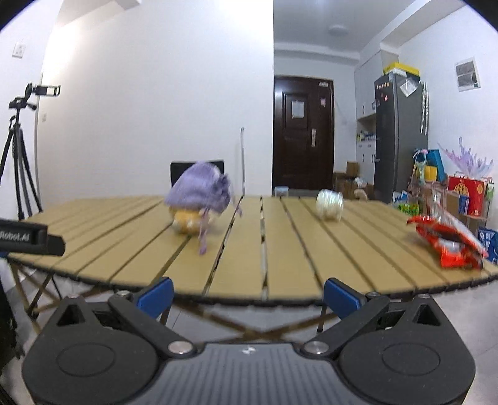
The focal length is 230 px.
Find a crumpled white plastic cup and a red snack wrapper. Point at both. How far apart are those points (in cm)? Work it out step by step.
Crumpled white plastic cup: at (329, 205), depth ≈ 45.3 cm
Red snack wrapper: at (448, 241), depth ≈ 25.5 cm
Offset across the image ≈ 15.5 cm
Depth offset = 45.3 - 25.5 = 19.8 cm
Straight-line distance = √(offset across the image² + depth offset²) = √(15.5² + 19.8²) = 25.1 cm
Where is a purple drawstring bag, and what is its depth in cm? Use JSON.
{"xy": [199, 188], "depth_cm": 34.3}
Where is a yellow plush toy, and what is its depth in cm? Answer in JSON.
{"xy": [187, 222], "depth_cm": 34.9}
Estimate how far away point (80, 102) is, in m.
1.68
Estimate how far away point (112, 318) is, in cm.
7.4
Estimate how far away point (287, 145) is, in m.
3.93
